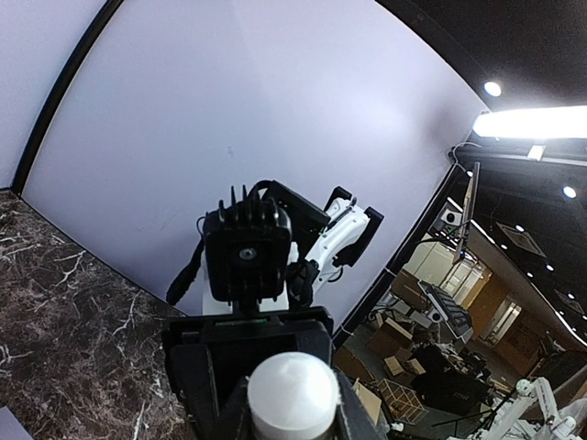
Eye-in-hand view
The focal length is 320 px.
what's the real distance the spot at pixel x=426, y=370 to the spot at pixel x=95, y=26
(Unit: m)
3.865 meters
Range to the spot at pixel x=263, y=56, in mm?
681 millimeters
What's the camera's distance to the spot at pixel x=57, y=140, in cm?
67.5 centimeters
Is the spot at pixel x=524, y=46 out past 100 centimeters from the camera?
yep
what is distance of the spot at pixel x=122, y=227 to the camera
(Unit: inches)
29.0 inches
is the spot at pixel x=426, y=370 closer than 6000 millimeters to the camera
yep
